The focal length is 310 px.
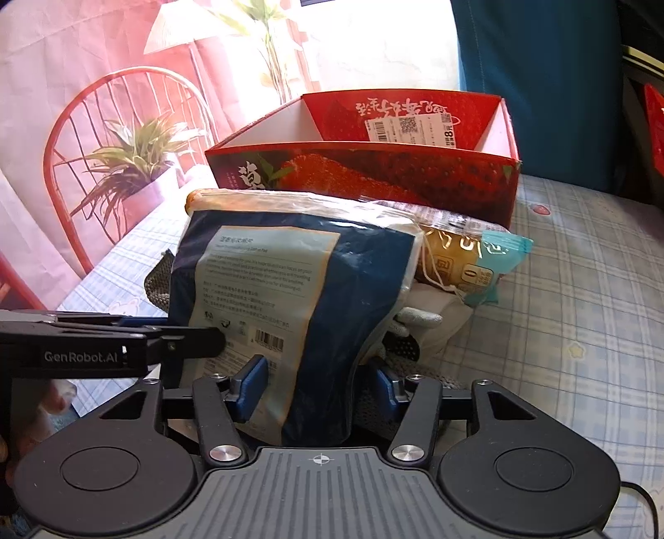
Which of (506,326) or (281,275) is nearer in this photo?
(281,275)

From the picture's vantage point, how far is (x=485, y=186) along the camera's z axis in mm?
190

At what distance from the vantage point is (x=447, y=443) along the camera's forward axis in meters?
0.174

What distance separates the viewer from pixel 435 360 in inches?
8.84

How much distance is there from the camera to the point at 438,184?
0.210m

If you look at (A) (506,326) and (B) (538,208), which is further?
(B) (538,208)

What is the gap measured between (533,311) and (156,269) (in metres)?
0.355

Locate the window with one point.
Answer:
(374, 42)

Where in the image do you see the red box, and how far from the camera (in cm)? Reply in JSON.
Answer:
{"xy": [374, 182], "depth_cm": 23.8}

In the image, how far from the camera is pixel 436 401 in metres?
0.077

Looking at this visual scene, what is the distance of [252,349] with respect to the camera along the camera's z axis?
0.152 meters

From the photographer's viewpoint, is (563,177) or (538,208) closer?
(538,208)

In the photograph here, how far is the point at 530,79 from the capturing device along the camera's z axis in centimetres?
28.6

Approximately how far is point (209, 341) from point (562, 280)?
317mm

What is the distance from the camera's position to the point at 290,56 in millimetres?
753

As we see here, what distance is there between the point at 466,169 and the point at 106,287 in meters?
0.488

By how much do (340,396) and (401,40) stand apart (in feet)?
6.730

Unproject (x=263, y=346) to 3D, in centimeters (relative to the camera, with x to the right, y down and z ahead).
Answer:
(-2.6, 2.7, 14.8)

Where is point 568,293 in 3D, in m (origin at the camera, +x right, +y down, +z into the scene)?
(0.244, 0.003, 0.227)
